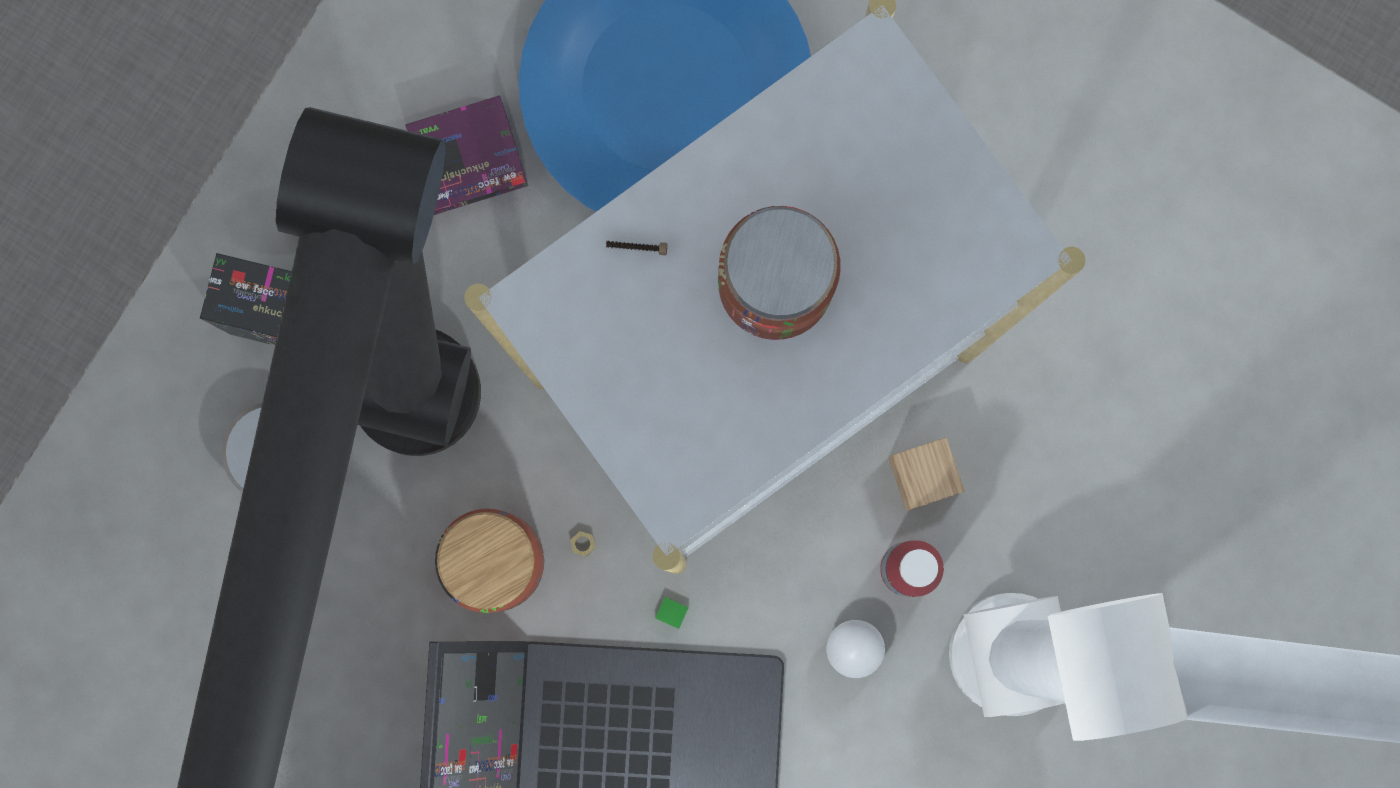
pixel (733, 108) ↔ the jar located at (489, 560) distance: 45 cm.
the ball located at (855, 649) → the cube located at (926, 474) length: 16 cm.
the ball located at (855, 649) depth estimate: 240 cm.
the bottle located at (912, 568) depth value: 232 cm.
